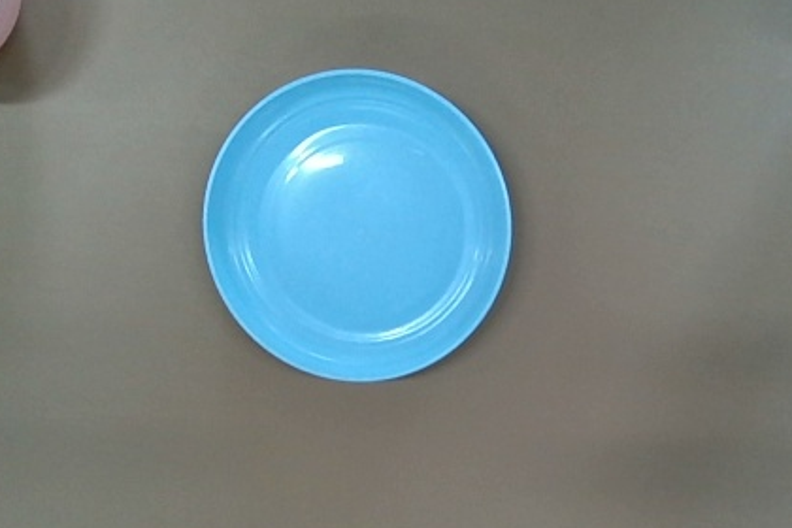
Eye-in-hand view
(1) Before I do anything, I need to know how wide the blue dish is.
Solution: Approx. 201mm
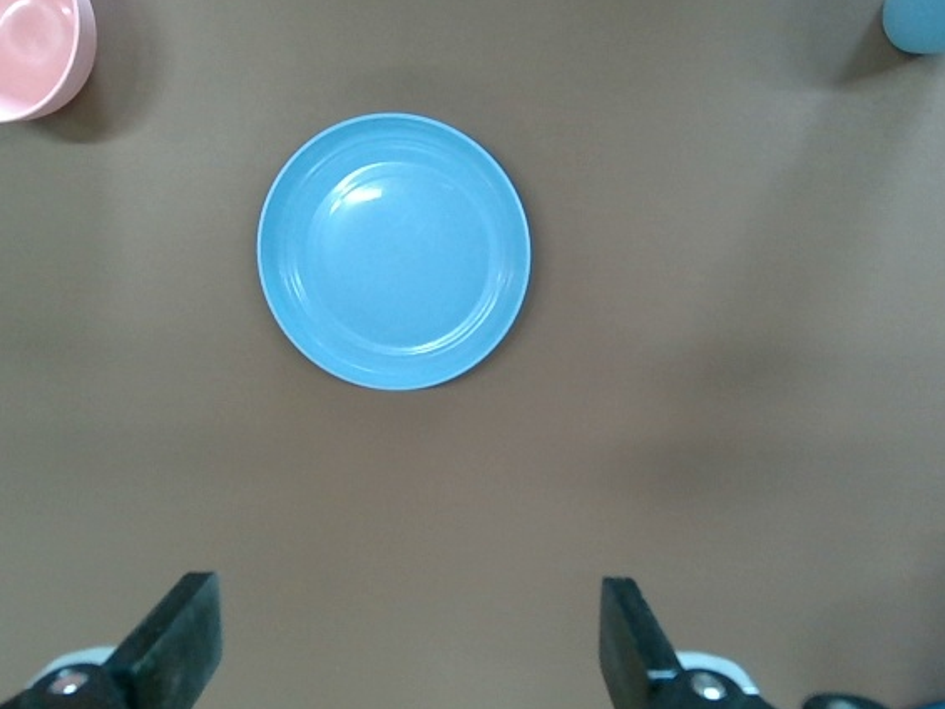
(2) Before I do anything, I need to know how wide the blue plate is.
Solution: Approx. 201mm
